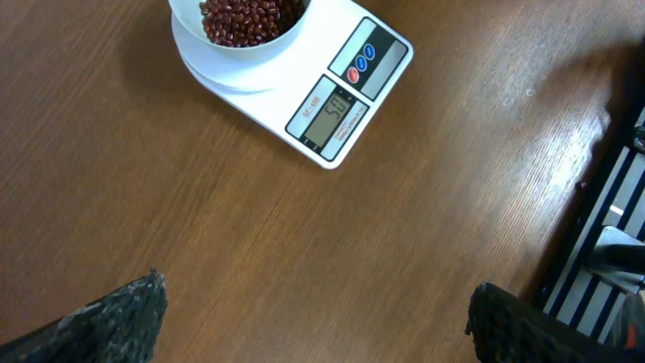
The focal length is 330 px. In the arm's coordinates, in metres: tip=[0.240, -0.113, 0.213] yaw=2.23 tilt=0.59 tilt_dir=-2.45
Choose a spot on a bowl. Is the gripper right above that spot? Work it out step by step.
Bowl: pixel (194, 15)
Going straight down, the gripper lands at: (327, 248)
Offset right in the picture ≈ -0.116 m
Offset up in the picture ≈ 0.203 m
Picture right, in the arm's axes = (cos(yaw), sin(yaw)) = (cos(2.23), sin(2.23)) = (-0.612, 0.790)
Picture up, in the arm's axes = (-sin(yaw), cos(yaw)) = (-0.790, -0.612)
Move = offset right · picture right + offset up · picture up = -0.116 · (-0.612, 0.790) + 0.203 · (-0.790, -0.612) = (-0.089, -0.216) m
Goal = tip + move = (0.240, -0.113) + (-0.089, -0.216) = (0.151, -0.329) m
Length of the move = √((-0.089)² + (-0.216)²) = 0.234 m
Lined up (within 0.02 m)? 0.234 ≥ 0.02, so no
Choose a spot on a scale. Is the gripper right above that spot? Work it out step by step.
Scale: pixel (312, 92)
Going straight down, the gripper lands at: (327, 248)
Offset right in the picture ≈ -0.014 m
Offset up in the picture ≈ 0.149 m
Picture right, in the arm's axes = (cos(yaw), sin(yaw)) = (cos(2.23), sin(2.23)) = (-0.612, 0.790)
Picture up, in the arm's axes = (-sin(yaw), cos(yaw)) = (-0.790, -0.612)
Move = offset right · picture right + offset up · picture up = -0.014 · (-0.612, 0.790) + 0.149 · (-0.790, -0.612) = (-0.109, -0.102) m
Goal = tip + move = (0.240, -0.113) + (-0.109, -0.102) = (0.131, -0.215) m
Length of the move = √((-0.109)² + (-0.102)²) = 0.149 m
Lined up (within 0.02 m)? 0.149 ≥ 0.02, so no
